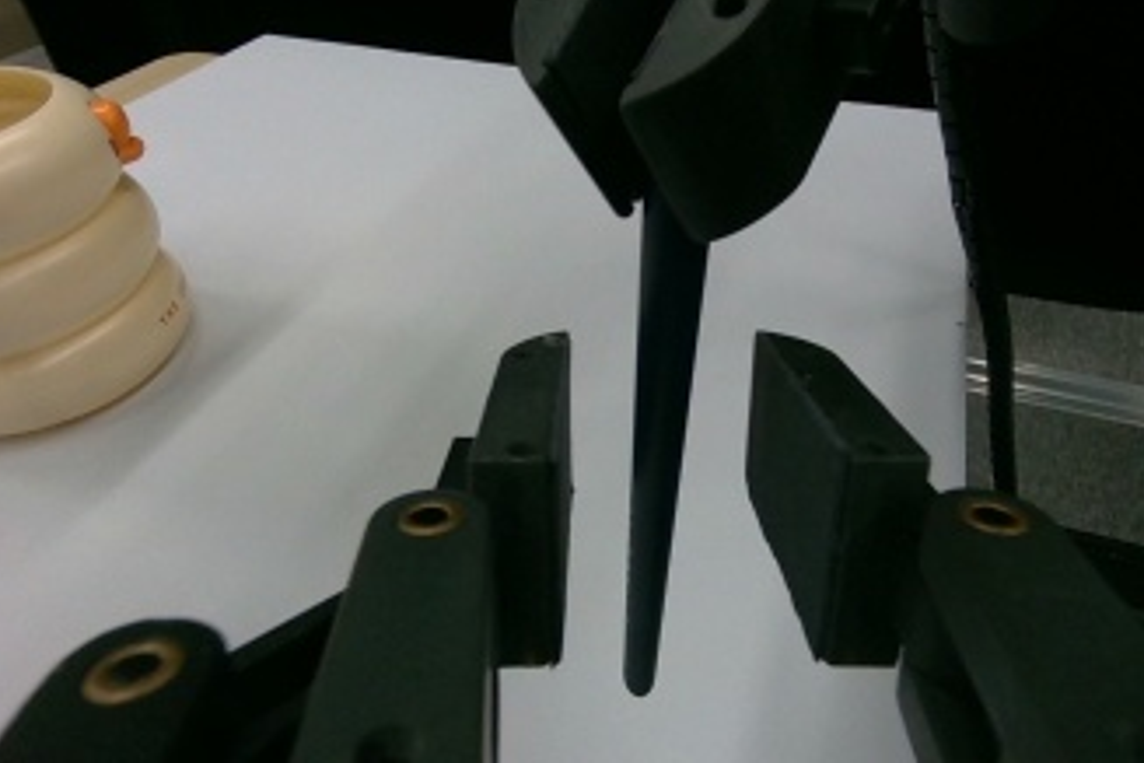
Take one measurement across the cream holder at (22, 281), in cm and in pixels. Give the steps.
True size: about 12.5 cm
Edge pixels: (24, 68), (24, 432)
Size in the image = 432 - 68 = 364 px
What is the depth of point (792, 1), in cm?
6.5
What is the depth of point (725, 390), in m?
0.281
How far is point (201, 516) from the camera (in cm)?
23.8
